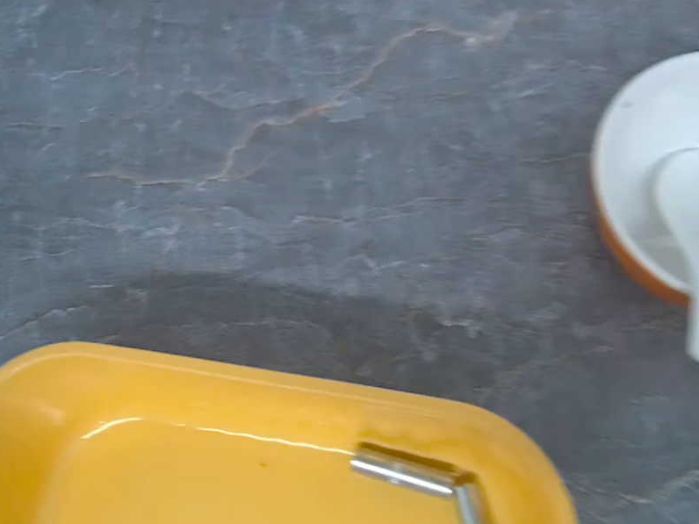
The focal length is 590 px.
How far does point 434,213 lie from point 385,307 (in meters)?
0.056

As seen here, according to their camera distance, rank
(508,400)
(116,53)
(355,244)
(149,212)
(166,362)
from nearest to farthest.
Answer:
(166,362)
(508,400)
(355,244)
(149,212)
(116,53)

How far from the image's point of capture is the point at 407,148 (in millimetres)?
340

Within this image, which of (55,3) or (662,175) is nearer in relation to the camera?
(662,175)

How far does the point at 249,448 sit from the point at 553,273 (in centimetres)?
17.4

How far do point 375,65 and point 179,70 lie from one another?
0.382 feet

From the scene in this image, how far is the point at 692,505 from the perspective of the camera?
25.0 centimetres

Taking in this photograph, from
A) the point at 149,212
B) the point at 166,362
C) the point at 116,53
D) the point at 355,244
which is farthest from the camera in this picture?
the point at 116,53

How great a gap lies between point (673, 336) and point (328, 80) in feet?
0.760

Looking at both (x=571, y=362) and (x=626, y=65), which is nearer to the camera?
(x=571, y=362)

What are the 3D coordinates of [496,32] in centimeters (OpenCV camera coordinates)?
(8.8, -12.4, 36.6)

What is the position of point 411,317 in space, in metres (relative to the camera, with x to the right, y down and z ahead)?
(0.032, 0.027, 0.301)

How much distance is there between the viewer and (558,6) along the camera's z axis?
0.368 m

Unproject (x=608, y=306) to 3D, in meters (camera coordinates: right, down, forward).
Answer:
(0.132, 0.022, 0.291)

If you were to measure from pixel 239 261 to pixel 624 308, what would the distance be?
7.94 inches

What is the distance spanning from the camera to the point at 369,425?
246 mm

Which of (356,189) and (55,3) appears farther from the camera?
(55,3)

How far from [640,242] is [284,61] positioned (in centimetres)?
22.7

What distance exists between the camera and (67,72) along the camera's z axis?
0.386 meters

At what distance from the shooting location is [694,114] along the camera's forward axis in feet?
0.945

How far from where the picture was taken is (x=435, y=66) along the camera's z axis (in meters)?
0.360

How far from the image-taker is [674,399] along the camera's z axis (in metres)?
0.269

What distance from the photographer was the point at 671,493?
9.94 inches
